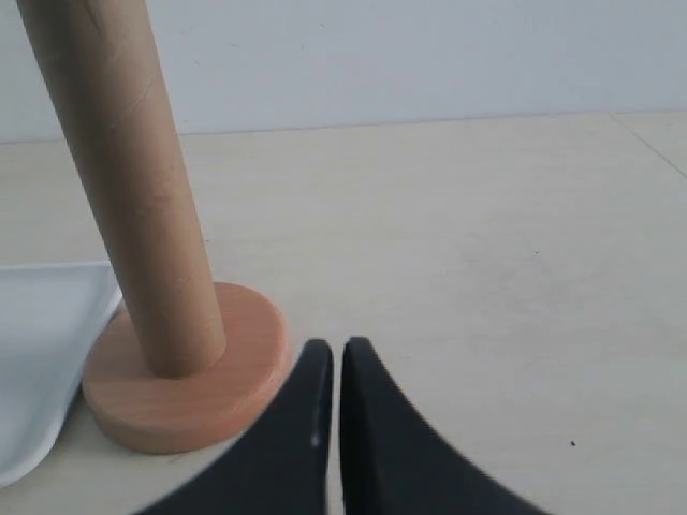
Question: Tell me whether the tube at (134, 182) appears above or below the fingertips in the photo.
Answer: The tube at (134, 182) appears above the fingertips in the photo.

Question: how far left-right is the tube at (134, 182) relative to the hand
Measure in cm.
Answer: About 9.2 cm to the left, I think.

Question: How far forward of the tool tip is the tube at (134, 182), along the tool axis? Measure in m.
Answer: About 0.135 m.

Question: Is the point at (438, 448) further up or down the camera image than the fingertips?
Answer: In the camera image, the point at (438, 448) appears further down.

